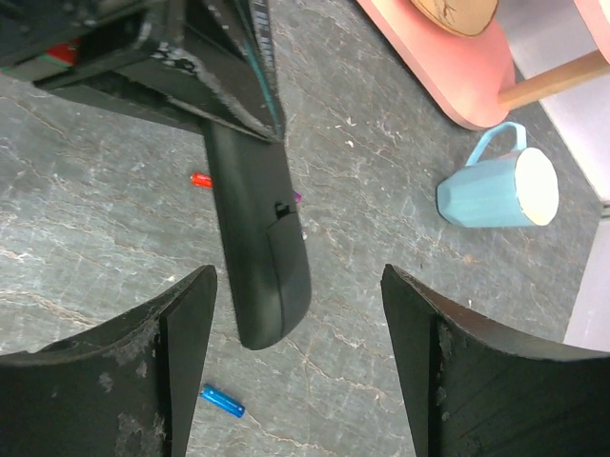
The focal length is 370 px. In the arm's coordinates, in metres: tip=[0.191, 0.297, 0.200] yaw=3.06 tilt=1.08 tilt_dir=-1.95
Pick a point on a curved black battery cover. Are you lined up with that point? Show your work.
Curved black battery cover: pixel (265, 256)
Going straight down, the gripper lands at: (282, 274)
Offset right in the picture: about -0.009 m
Offset up in the picture: about 0.007 m
Picture right, in the arm's axes = (cos(yaw), sin(yaw)) = (cos(3.06), sin(3.06)) = (-0.997, 0.082)
Picture up, in the arm's axes = (-sin(yaw), cos(yaw)) = (-0.082, -0.997)
Move = offset right * picture right + offset up * picture up = -0.009 * (-0.997, 0.082) + 0.007 * (-0.082, -0.997) = (0.008, -0.008) m
New position = tip + move = (0.191, 0.297) + (0.008, -0.008) = (0.199, 0.289) m
Length of the move = sqrt(0.008^2 + (-0.008)^2) = 0.011 m
Lined up (within 0.02 m)? 0.011 < 0.02, so yes
